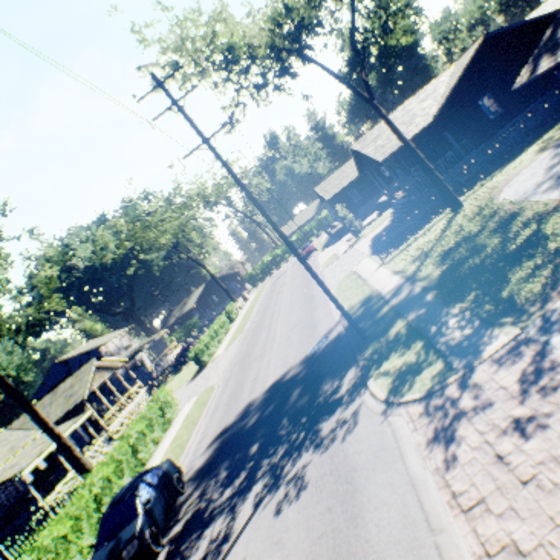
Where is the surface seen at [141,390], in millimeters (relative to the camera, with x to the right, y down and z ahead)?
(-14274, 11129, 54989)

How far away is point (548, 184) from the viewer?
57.5 feet

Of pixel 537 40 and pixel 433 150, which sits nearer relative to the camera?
pixel 537 40

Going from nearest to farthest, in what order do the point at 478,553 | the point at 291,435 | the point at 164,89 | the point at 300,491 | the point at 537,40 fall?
the point at 478,553 < the point at 300,491 < the point at 291,435 < the point at 164,89 < the point at 537,40

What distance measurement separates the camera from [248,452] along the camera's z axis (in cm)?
1709

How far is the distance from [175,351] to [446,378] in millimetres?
67626

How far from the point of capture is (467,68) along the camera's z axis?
30237mm

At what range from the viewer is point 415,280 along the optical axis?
19379 millimetres

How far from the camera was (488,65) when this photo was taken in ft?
98.9

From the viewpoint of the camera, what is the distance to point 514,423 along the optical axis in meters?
8.20

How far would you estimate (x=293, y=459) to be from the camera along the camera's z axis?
45.6 ft

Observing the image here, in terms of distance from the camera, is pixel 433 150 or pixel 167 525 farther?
pixel 433 150

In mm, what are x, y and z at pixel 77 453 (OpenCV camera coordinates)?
(-10891, 9153, 29307)

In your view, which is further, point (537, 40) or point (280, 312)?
point (280, 312)

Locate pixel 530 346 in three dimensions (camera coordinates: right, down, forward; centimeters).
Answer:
(507, 129, 977)

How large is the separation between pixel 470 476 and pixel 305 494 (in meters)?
4.71

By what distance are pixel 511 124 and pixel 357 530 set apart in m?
29.8

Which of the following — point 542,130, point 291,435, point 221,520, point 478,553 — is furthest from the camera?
point 542,130

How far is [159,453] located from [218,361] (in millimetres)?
14300

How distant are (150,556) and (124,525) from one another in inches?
52.8

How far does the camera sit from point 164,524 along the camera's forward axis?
16.3 meters

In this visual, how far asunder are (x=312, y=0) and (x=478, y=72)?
535 inches

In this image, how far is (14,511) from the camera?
3530cm
